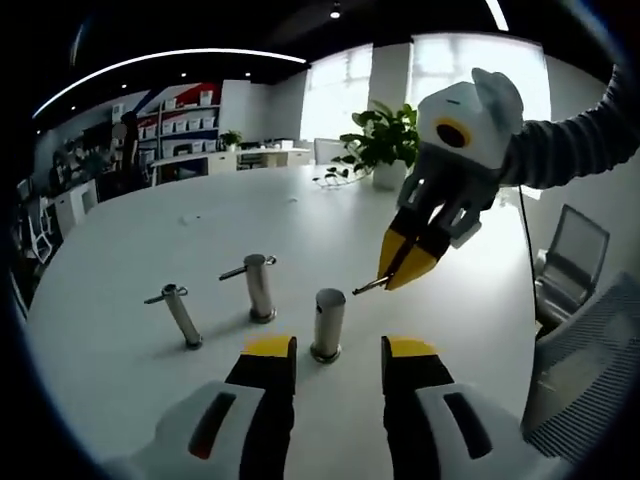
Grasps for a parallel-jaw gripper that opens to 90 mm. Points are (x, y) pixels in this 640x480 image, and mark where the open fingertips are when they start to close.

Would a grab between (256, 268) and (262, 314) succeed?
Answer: Yes

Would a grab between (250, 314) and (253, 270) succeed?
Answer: Yes

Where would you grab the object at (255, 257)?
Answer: [[241, 308], [287, 276]]

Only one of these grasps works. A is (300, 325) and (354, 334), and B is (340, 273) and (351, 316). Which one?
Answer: A

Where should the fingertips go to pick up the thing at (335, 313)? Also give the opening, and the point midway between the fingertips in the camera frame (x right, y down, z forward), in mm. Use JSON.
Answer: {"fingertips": [[305, 326], [349, 329]], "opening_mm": 33, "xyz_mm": [-5, 61, 148]}

